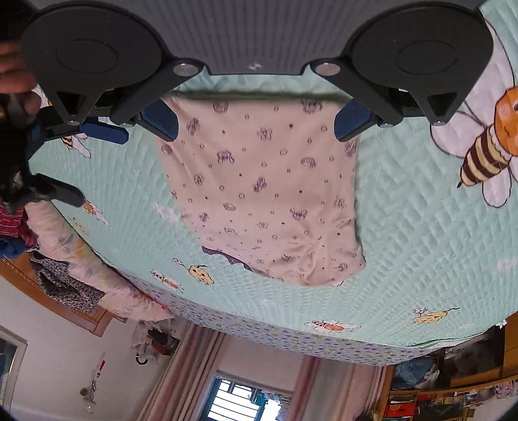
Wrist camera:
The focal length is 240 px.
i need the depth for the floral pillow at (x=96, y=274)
About 106.6 cm.

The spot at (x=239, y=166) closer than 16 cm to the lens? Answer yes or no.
No.

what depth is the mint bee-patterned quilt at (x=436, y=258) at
About 27.1 cm.

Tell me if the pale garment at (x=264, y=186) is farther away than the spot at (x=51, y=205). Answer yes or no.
No.

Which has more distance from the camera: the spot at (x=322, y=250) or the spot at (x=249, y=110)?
The spot at (x=322, y=250).

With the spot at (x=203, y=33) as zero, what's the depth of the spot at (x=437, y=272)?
About 24.3 cm.

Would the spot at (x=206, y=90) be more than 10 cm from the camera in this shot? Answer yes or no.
Yes.

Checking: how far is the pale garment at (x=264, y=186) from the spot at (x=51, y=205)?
About 104.0 cm.

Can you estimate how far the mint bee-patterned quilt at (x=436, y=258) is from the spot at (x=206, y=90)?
About 36.7 cm.

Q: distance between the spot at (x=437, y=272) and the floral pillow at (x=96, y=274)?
About 142.0 cm.

